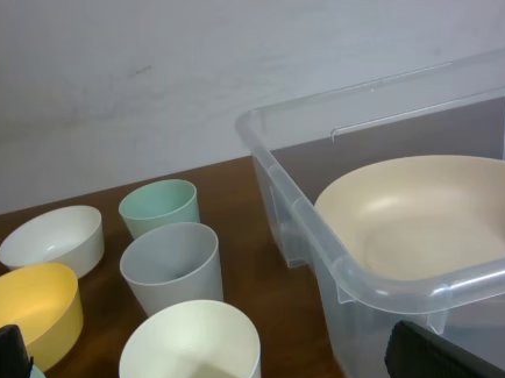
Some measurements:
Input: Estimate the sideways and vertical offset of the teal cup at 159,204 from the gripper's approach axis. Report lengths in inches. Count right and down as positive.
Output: [-2.2, +3.8]
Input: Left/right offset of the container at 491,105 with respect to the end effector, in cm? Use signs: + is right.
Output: +29.4
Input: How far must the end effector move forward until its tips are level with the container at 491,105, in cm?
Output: 33.2
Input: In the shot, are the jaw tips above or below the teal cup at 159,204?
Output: below
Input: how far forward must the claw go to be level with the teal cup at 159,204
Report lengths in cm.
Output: 29.0
